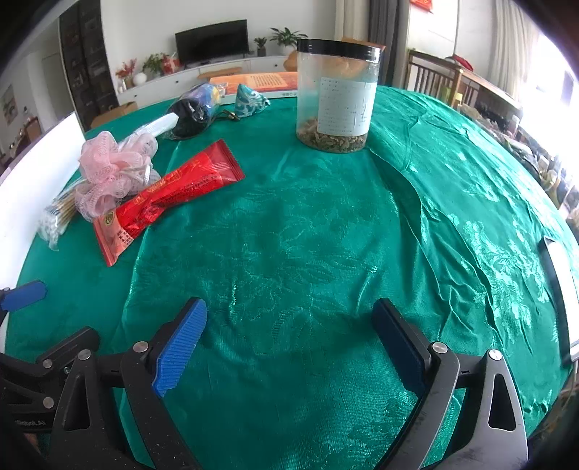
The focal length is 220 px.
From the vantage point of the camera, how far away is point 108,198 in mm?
141

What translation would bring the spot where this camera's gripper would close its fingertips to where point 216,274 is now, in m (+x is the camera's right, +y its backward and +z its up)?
(-0.044, -0.001, 0.015)

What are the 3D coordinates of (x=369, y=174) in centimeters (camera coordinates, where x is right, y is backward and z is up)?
(7.6, -19.0, 6.0)

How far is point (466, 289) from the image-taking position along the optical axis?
11.3 cm

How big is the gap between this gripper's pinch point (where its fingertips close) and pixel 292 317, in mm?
17

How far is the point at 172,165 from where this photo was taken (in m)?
0.212

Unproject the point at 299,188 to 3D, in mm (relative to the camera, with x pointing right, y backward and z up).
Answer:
(10, -177, 41)

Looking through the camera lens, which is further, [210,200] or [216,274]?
[210,200]

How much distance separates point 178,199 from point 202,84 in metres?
0.243

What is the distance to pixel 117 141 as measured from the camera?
296 millimetres

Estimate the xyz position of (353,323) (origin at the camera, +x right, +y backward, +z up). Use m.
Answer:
(0.035, -0.110, -0.044)

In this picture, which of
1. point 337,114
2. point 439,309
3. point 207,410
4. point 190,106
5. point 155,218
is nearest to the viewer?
point 207,410

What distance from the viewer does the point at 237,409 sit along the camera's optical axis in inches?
3.25

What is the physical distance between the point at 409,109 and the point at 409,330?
445 millimetres

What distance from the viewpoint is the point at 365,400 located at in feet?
0.273

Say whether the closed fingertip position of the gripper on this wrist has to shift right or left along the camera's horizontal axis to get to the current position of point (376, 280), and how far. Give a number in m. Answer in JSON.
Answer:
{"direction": "right", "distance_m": 0.053}

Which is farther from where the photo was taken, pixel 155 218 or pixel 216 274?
pixel 155 218

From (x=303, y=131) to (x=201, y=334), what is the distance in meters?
0.212

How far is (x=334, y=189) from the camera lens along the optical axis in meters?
0.177

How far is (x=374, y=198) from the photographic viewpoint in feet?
0.557

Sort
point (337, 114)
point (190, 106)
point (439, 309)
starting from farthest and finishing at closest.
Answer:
point (190, 106)
point (337, 114)
point (439, 309)

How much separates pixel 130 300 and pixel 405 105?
0.541m

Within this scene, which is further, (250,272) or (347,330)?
(250,272)

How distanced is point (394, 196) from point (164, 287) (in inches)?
7.35

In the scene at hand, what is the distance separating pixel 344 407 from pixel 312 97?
0.237 meters

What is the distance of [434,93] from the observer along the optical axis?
140.6 cm

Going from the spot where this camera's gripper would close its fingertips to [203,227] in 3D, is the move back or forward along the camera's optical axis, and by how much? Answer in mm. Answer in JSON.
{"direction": "forward", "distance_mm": 25}
